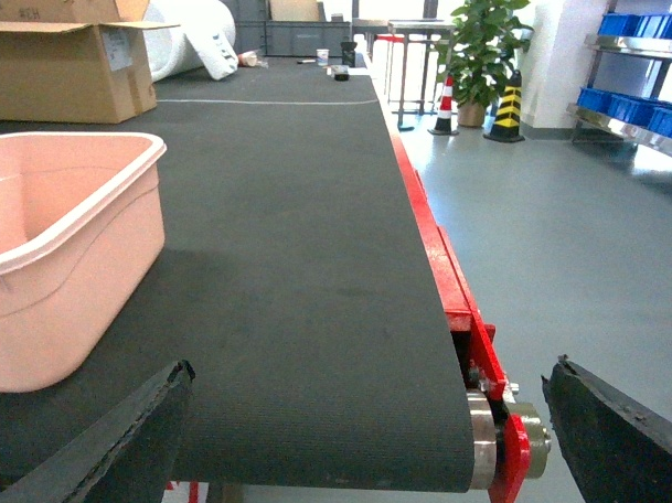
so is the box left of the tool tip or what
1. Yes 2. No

1. Yes

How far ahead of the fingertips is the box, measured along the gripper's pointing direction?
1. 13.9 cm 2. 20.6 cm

2. 20.6 cm

